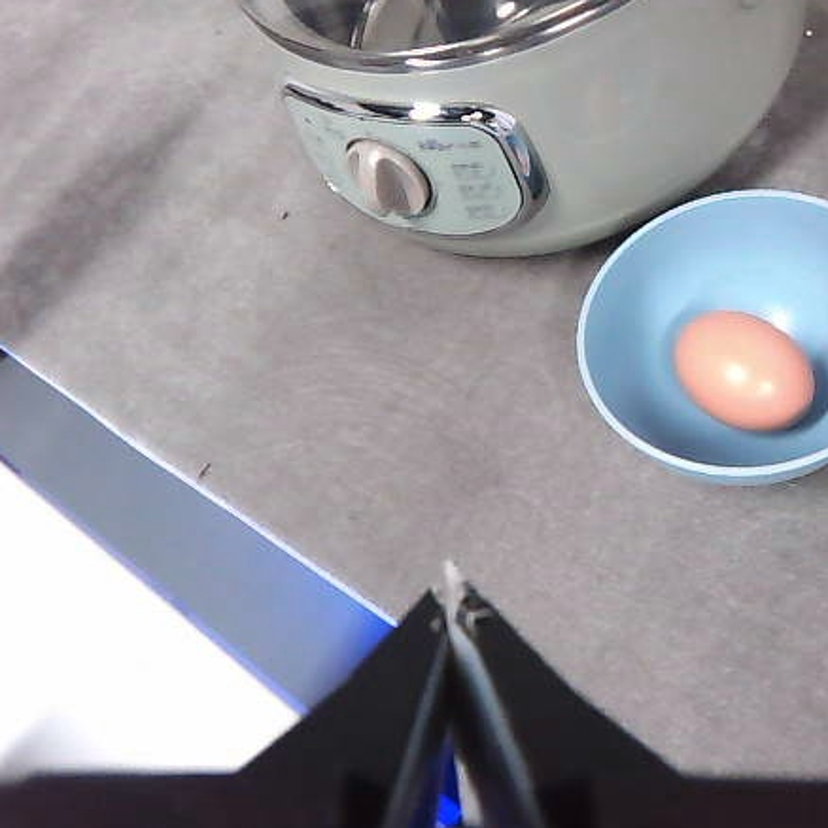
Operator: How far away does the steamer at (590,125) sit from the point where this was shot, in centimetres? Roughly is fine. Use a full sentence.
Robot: Measured from the camera, the steamer at (590,125) is 33 cm away.
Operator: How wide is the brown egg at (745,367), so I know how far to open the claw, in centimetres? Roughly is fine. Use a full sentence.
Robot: A grasp on the brown egg at (745,367) requires a jaw opening of about 6 cm.
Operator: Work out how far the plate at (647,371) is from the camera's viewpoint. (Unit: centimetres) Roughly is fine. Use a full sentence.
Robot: From the viewpoint of this photo, the plate at (647,371) is 36 cm away.
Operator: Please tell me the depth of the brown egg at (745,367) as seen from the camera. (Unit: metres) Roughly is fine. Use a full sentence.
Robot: The camera is separated from the brown egg at (745,367) by 0.33 m.
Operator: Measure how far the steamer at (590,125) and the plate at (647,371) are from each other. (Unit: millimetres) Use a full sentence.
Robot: distance from the steamer at (590,125) to the plate at (647,371) is roughly 102 mm
